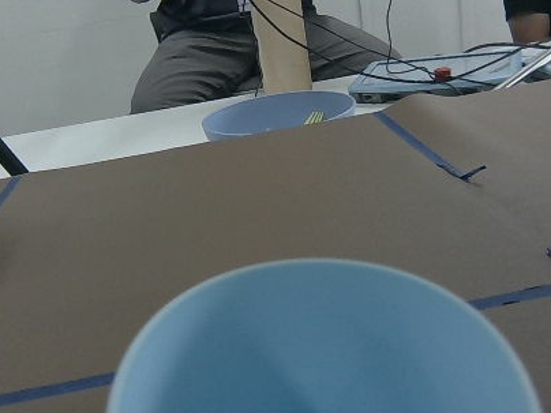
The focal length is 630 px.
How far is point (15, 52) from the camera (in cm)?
243.5
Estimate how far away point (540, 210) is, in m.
0.432
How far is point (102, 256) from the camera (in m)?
0.465
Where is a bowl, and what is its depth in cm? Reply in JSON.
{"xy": [266, 113], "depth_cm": 88.9}
